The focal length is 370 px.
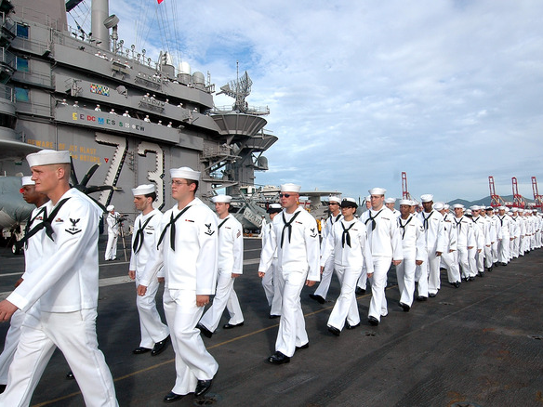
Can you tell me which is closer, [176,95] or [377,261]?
[377,261]

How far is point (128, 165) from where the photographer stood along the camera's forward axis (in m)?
32.7

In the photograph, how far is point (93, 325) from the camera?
2728 millimetres

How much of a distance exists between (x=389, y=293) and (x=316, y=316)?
296 cm

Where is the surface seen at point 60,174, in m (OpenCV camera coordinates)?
(-1.61, -0.22, 2.89)

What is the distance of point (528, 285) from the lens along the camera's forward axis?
9.60 metres

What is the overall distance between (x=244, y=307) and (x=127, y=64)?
31128mm

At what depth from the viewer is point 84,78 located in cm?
3001

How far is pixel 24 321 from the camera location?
8.59 ft

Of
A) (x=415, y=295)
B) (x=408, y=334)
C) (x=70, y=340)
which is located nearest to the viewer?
(x=70, y=340)

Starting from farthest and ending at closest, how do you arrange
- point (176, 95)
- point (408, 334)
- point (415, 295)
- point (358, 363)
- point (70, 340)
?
point (176, 95) > point (415, 295) > point (408, 334) > point (358, 363) > point (70, 340)

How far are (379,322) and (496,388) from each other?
2.60m

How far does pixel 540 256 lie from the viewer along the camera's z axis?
17.7 meters

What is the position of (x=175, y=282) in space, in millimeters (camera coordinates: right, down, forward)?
(-905, 751, 3519)

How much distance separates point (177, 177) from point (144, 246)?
197cm

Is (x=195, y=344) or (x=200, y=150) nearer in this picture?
(x=195, y=344)

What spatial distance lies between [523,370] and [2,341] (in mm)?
6647

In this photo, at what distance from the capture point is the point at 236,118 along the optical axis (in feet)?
133

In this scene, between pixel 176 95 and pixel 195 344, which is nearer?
pixel 195 344

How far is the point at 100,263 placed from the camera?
14.3m

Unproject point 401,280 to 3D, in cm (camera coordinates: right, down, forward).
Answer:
(271, 160, 761)

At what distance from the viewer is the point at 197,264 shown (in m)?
3.54

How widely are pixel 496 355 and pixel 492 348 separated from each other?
0.25 metres
